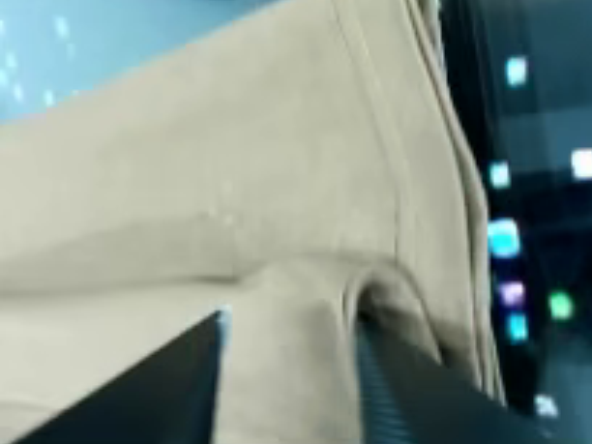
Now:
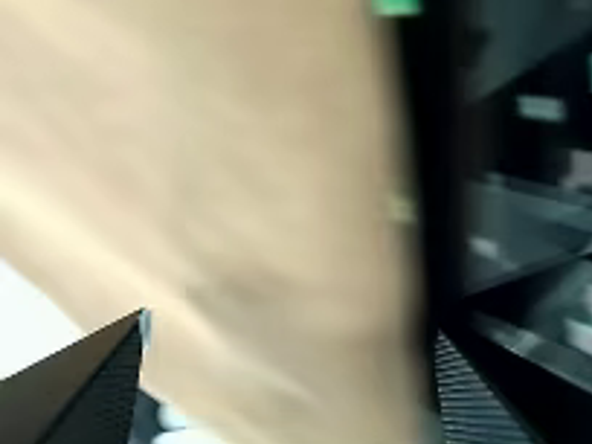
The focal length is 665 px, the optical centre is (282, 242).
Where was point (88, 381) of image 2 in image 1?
on the gripper
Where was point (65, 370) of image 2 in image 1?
on the gripper
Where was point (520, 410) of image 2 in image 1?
on the gripper
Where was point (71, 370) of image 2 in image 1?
on the gripper
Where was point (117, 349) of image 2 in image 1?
on the gripper
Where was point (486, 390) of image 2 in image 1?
on the gripper
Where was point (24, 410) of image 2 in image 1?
on the gripper
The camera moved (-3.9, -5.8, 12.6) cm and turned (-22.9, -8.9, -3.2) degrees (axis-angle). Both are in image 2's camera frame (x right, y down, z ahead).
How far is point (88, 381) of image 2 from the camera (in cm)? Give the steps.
Match in image 1: it moves with the camera, so can't triangulate
Estimated depth ~ 15.0 cm
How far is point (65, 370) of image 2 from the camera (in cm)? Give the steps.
Match in image 1: it moves with the camera, so can't triangulate
Estimated depth ~ 15.0 cm
